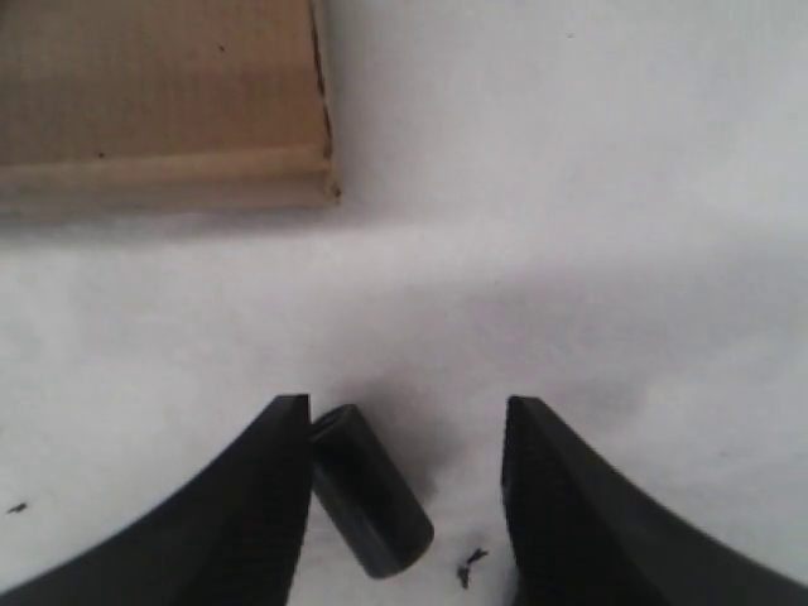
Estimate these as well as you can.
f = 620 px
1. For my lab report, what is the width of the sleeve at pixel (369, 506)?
1.7 cm
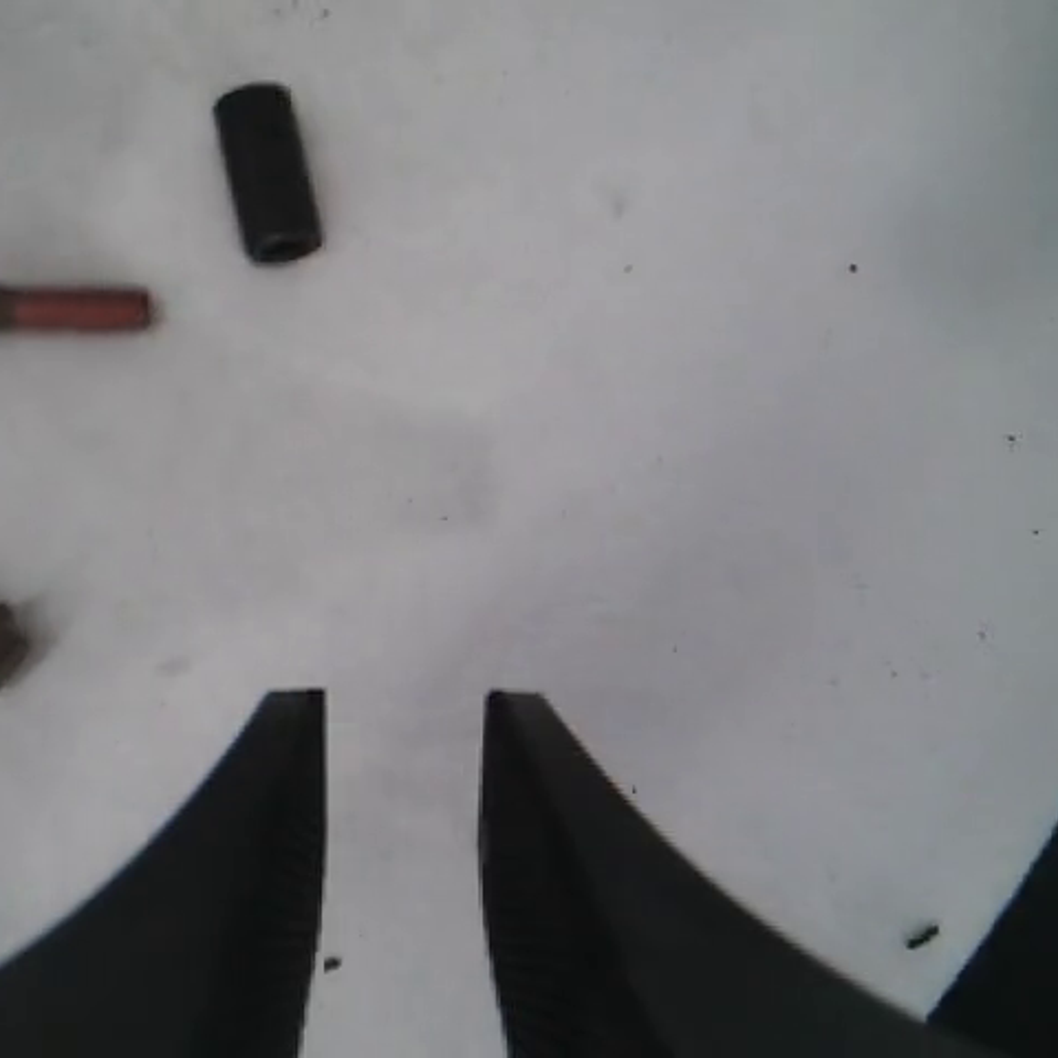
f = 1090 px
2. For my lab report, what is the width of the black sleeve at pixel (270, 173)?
1.9 cm
